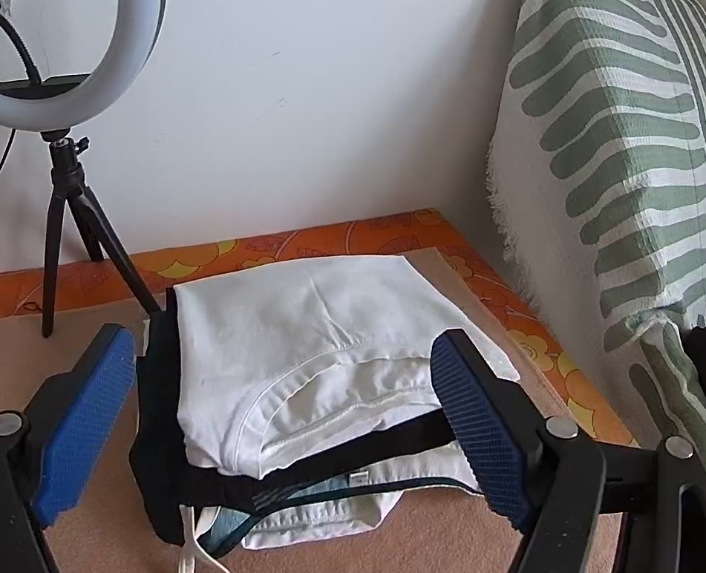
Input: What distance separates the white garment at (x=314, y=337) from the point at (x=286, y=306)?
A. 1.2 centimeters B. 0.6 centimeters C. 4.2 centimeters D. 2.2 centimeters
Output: C. 4.2 centimeters
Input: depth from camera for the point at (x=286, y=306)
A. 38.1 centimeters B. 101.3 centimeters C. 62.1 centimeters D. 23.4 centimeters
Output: A. 38.1 centimeters
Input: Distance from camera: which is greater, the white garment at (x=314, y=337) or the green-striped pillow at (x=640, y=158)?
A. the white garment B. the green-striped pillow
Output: B. the green-striped pillow
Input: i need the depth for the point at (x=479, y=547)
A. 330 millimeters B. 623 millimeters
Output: A. 330 millimeters
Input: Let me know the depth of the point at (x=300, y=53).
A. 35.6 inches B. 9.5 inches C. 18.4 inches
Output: C. 18.4 inches
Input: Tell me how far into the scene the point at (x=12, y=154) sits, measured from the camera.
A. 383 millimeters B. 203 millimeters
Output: A. 383 millimeters
